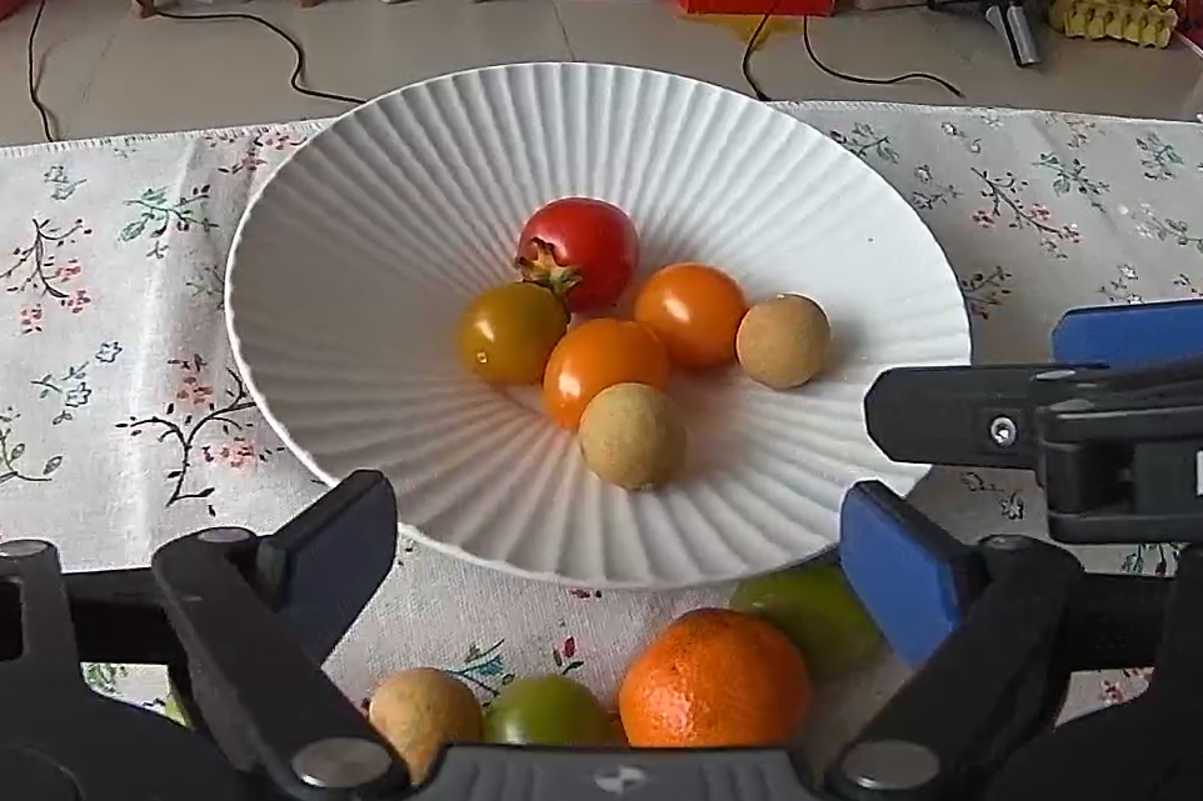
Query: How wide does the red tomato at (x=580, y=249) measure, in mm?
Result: 35 millimetres
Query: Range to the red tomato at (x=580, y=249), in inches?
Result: 10.7 inches
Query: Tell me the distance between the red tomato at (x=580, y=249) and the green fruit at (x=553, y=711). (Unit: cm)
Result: 13.5 centimetres
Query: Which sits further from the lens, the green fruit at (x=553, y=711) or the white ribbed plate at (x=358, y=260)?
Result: the white ribbed plate
